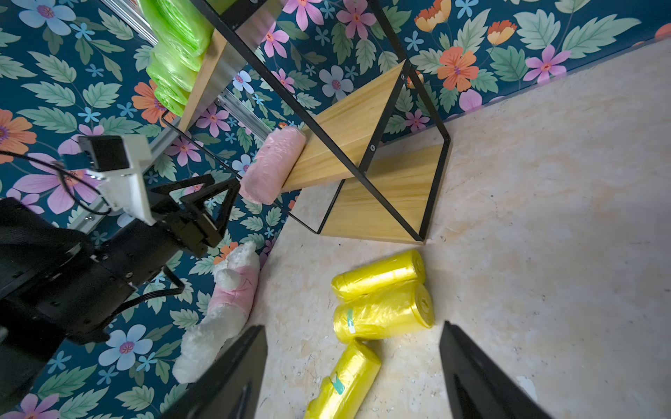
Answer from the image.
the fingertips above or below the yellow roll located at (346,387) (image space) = Above
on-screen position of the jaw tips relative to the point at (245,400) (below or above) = Above
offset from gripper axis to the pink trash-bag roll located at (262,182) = Left by 14.3 centimeters, then down by 5.6 centimeters
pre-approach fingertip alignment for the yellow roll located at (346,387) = Left by 0.2 centimeters, then down by 21.9 centimeters
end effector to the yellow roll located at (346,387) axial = 9.6 centimeters
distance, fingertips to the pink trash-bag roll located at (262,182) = 33.7 centimeters
